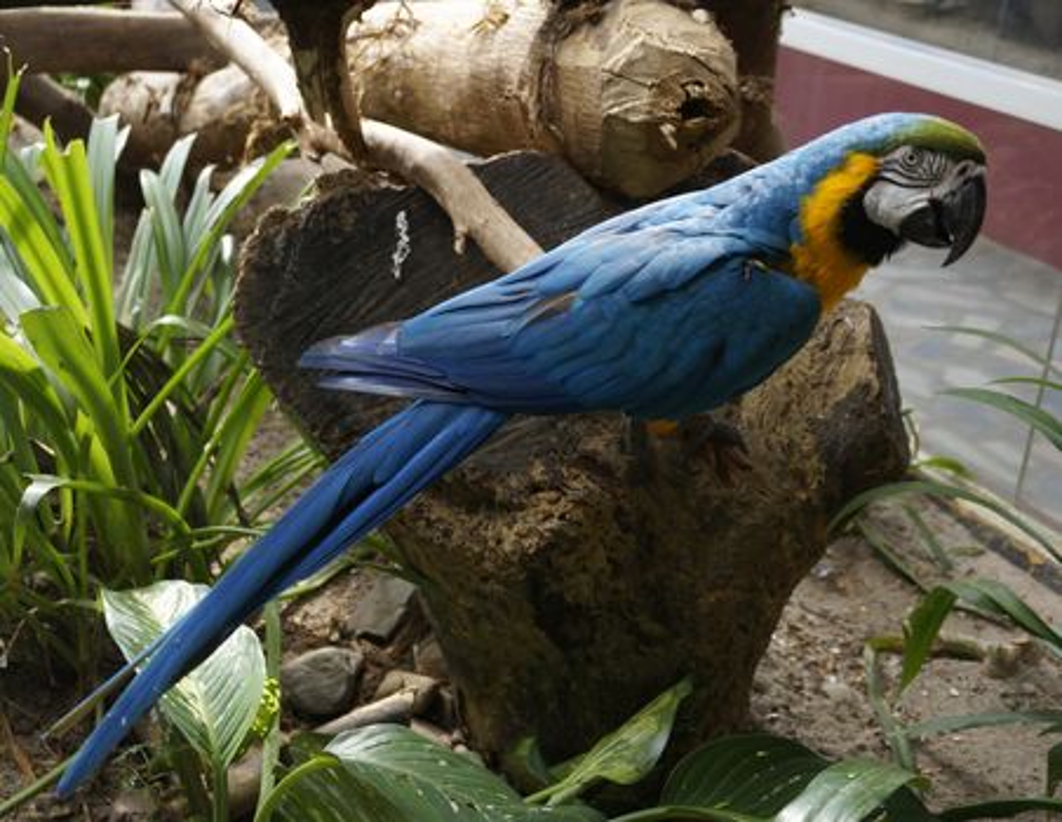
How big is the parrot along its longest side in m?

Roughly 0.76 m.

Width of the cut log at column 567, row 489 please. (Unit: m)

Roughly 0.49 m.

Say how far the parrot at column 593, row 346 is from the small stone at column 323, row 682. (Unit: m)

Roughly 0.47 m.

Looking at the picture, what's the actual width of the small stone at column 323, row 682 in m?

Roughly 0.06 m.

How wide do my fingers need to spread to hold the green leaf at column 88, row 247 in m?

Roughly 0.03 m.

